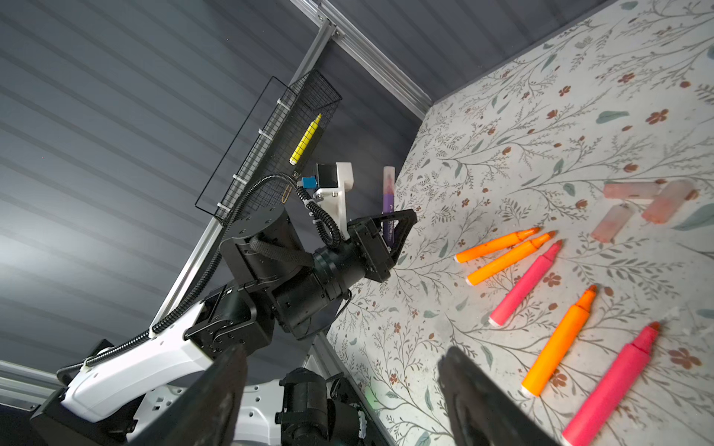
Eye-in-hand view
quick q: the surface at (106, 236) farther from cam than the surface at (443, 329)?

yes

quick q: the surface at (126, 237) farther from cam than the surface at (117, 352)?

yes

quick q: the surface at (266, 122) farther from cam than the surface at (599, 81)?

yes

What distance is the surface at (245, 91) from the camera at?

25.1 inches from the camera.

If I drew a straight line from the surface at (266, 122) to the surface at (117, 352), how long would it be?

Somewhere around 20.7 inches.

